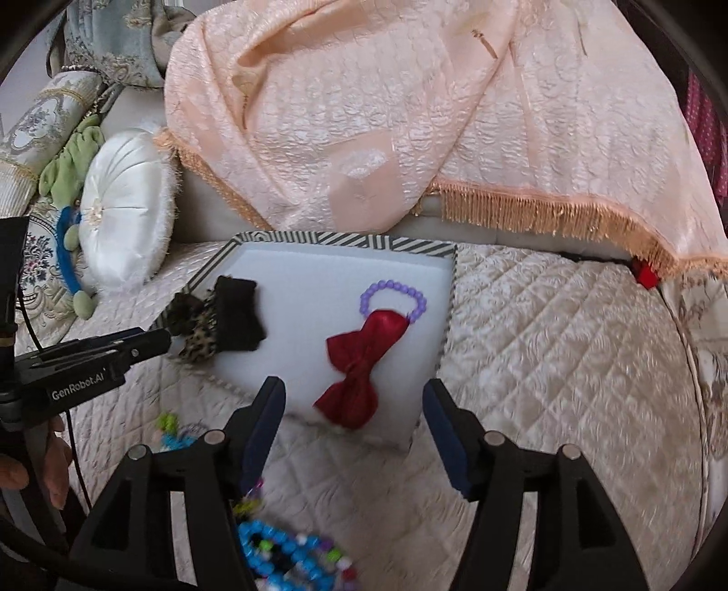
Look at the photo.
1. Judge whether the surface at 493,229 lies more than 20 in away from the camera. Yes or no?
no
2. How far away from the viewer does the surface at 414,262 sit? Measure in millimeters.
327
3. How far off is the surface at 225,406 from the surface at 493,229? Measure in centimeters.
37.9
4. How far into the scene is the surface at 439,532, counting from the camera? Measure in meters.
0.138
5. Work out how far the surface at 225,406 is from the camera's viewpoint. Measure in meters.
0.239
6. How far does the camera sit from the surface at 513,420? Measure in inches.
7.2
